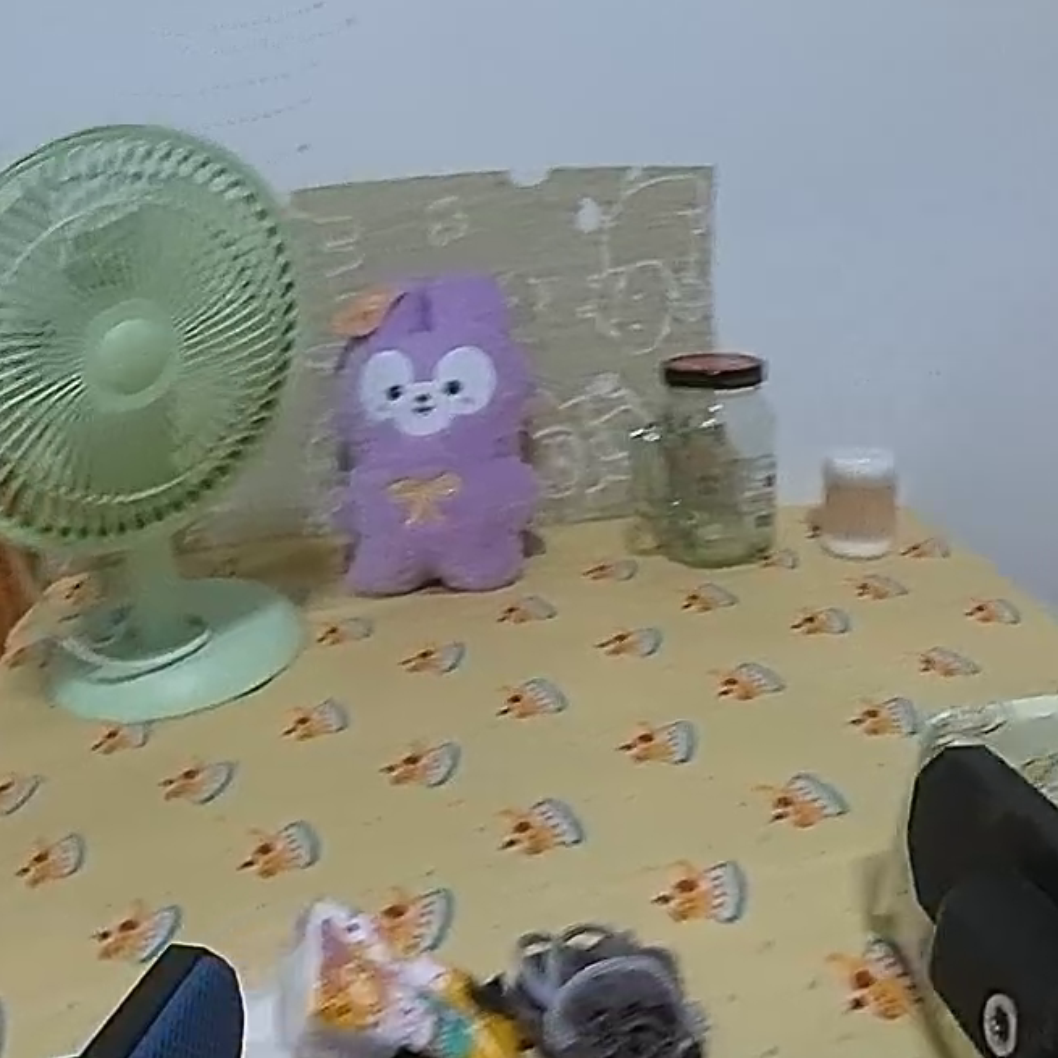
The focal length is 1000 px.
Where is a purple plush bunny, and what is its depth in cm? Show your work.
Position in the image: (435, 377)
Endpoints: (343, 437), (523, 430)
Size in the image = sqrt((523 - 343)**2 + (437 - 430)**2) = 180 px
Real size ~ 12.4 cm
Depth = focal length * real size / size in the image = 1000 * 12.4 / 180 = 68.9 cm
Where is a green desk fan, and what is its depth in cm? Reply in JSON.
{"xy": [102, 319], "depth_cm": 39.3}
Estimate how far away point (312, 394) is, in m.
0.697
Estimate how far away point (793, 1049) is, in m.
0.316
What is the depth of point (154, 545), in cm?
54.4
